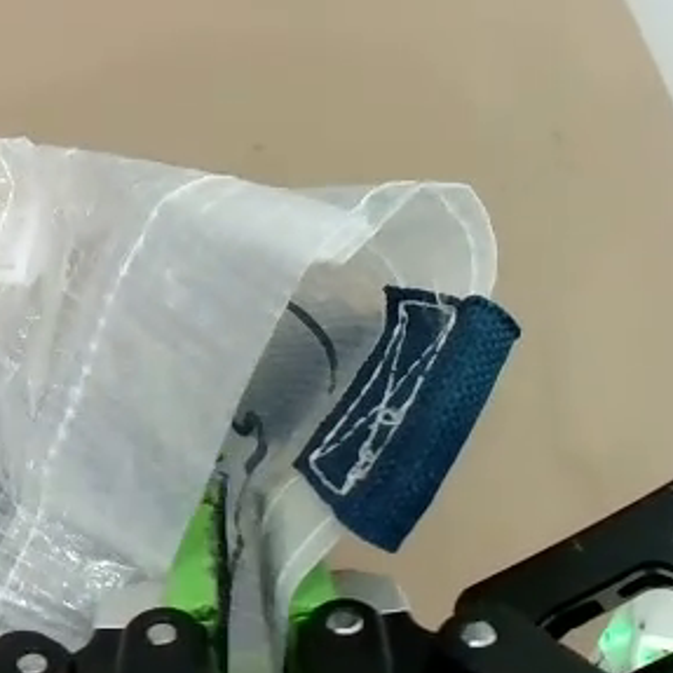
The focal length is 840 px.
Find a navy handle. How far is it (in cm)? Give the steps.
Position in the image: (406, 418)
Endpoints: (342, 525), (461, 298)
Span in the image = √((461 − 342)² + (525 − 298)²) = 256 px
Physical span ≈ 4.0 cm
Distance from the camera = focal length × physical span / span in the image = 840 × 4.0 / 256 = 13.1 cm
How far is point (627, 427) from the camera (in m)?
0.570
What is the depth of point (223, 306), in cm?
13.8
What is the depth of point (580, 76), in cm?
59.4
